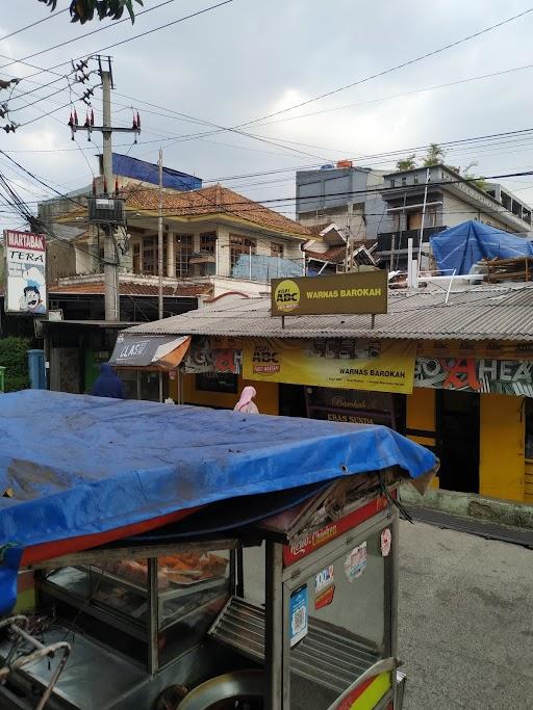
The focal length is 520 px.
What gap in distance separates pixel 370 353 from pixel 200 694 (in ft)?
22.4

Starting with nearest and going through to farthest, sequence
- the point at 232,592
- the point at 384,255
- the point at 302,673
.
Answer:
the point at 302,673 < the point at 232,592 < the point at 384,255

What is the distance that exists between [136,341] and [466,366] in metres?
7.17

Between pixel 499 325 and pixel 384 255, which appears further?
pixel 384 255

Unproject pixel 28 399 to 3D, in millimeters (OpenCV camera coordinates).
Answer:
(-1771, 333, 3877)

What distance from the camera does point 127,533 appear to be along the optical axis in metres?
1.77

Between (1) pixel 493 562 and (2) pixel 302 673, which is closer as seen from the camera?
(2) pixel 302 673

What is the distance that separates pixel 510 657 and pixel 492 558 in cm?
219

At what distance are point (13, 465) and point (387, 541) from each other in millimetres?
2067

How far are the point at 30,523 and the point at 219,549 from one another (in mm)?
819

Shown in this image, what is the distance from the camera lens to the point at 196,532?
2.03m

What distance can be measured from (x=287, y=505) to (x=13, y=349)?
1755cm

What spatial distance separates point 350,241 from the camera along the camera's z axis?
1959 cm

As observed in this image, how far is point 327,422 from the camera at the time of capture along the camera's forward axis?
2951 millimetres

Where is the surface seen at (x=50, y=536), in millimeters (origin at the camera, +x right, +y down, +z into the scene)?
(-651, 549, 1570)

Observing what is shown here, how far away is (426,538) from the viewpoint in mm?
7148

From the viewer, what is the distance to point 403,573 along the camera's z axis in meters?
6.06

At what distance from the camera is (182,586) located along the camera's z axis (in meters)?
3.26

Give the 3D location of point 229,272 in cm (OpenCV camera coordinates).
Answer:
(-160, -357, 2258)

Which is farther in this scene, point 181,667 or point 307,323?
point 307,323

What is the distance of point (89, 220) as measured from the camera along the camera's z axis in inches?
659

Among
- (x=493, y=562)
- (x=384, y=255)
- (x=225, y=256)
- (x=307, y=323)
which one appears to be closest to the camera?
(x=493, y=562)

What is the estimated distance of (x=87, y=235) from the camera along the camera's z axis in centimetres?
2466
